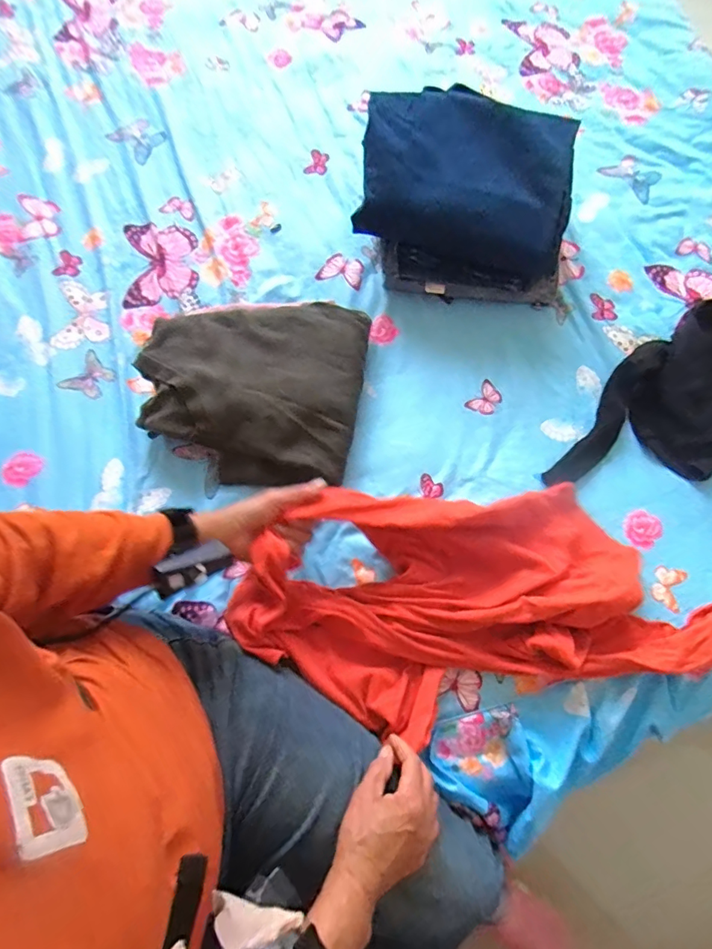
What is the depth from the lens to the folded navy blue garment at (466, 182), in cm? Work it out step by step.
Edge pixels: (353, 213), (570, 213)
Real span across the line of sight ≈ 30.9 cm
Apparent span = 570 - 353 = 217 px
Focal length ≈ 470 px
Distance from the camera = focal length * real span / apparent span = 470 * 30.9 / 217 = 66.9 cm
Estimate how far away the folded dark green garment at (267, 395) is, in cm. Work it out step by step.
Edge pixels: (134, 365), (366, 365)
Real span across the line of sight ≈ 31.2 cm
Apparent span = 366 - 134 = 232 px
Distance from the camera = focal length * real span / apparent span = 470 * 31.2 / 232 = 63.2 cm
